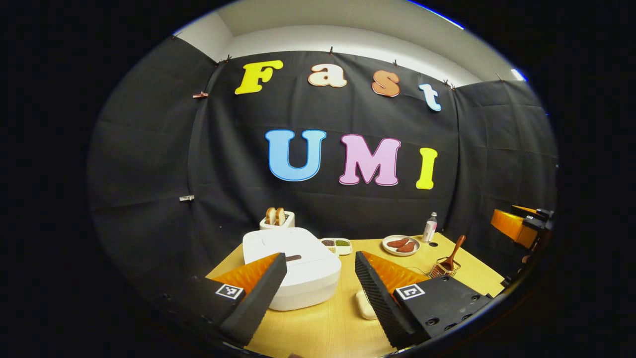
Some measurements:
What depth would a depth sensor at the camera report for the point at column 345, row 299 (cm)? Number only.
36.8
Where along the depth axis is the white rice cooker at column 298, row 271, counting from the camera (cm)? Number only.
30.9
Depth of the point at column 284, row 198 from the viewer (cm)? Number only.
85.9
